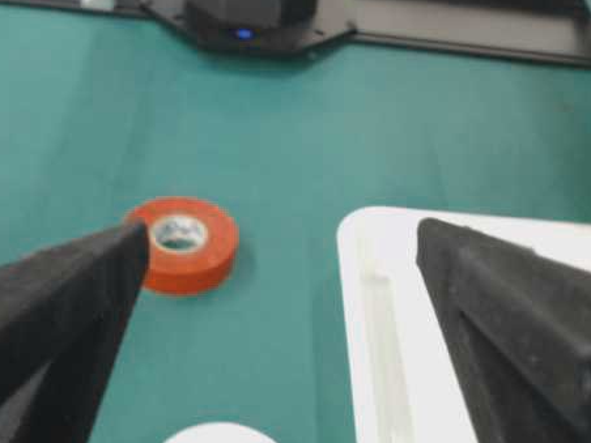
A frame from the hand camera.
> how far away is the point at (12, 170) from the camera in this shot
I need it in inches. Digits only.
23.3
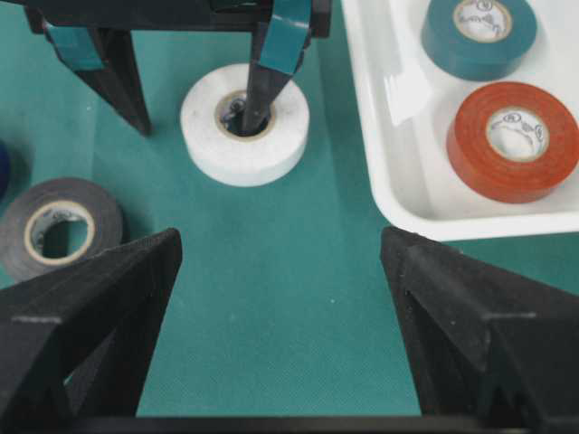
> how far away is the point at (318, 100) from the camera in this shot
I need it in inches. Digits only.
14.6
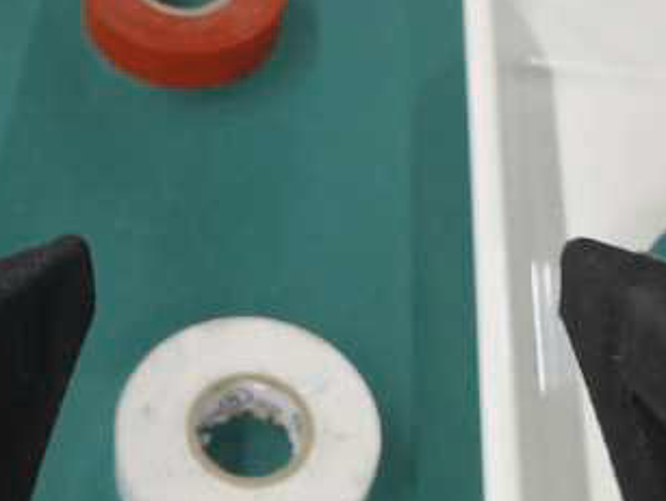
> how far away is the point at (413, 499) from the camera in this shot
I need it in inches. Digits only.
16.5
